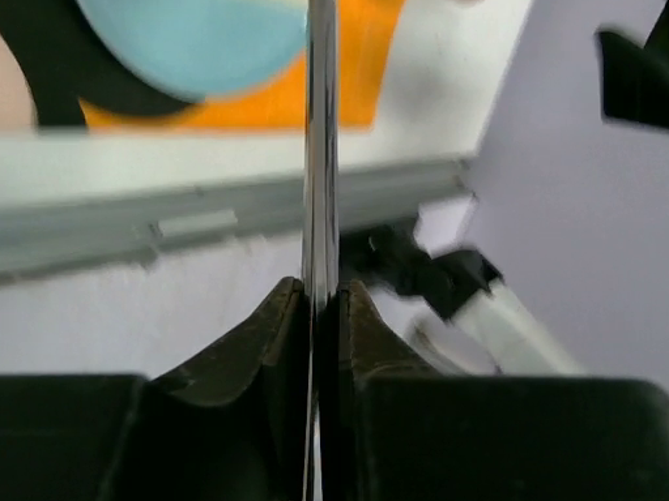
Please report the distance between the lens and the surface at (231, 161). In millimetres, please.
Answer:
387 millimetres.
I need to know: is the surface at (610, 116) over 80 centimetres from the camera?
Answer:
No.
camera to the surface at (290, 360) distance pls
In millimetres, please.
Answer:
95 millimetres.
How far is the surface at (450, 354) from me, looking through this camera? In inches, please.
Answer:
32.8 inches.
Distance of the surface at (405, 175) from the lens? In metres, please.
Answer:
0.625 metres.
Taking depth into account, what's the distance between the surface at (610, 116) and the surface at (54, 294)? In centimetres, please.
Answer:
38.3 centimetres.
